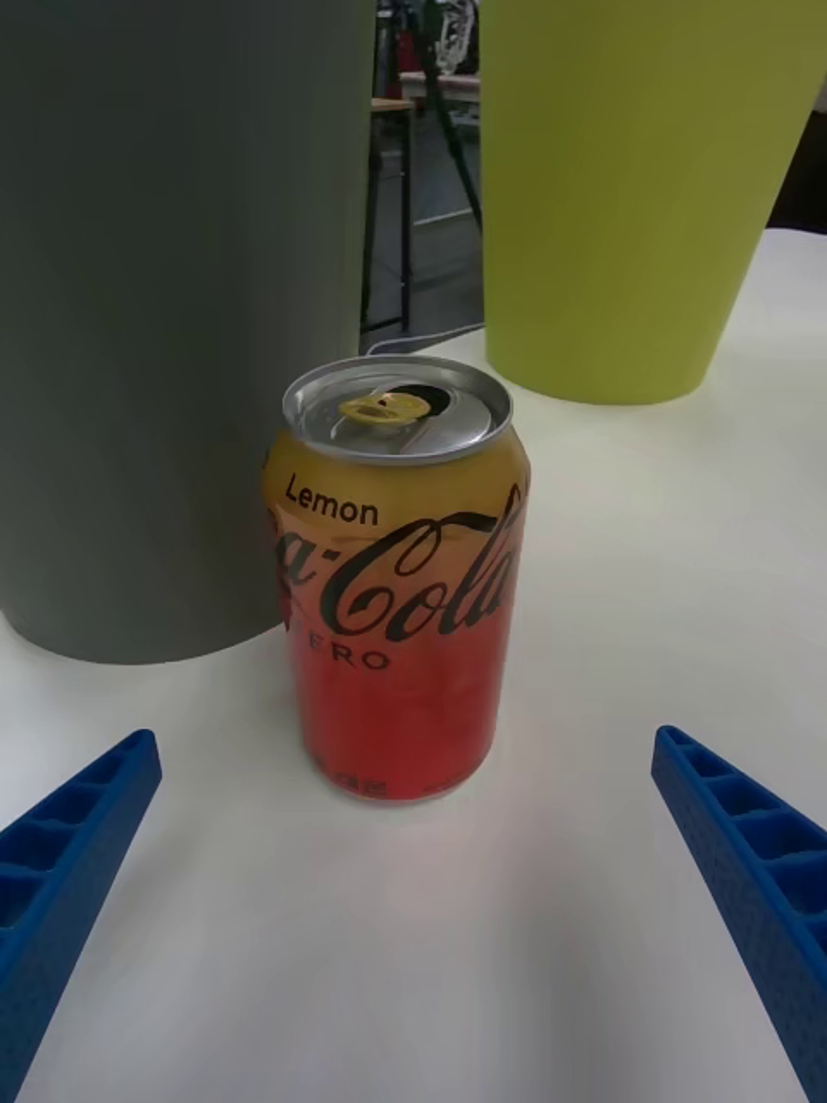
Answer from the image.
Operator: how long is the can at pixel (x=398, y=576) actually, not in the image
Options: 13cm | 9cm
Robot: 13cm
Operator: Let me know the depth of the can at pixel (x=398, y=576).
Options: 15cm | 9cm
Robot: 15cm
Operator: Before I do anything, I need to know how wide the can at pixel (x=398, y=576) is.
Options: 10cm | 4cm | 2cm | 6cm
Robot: 6cm
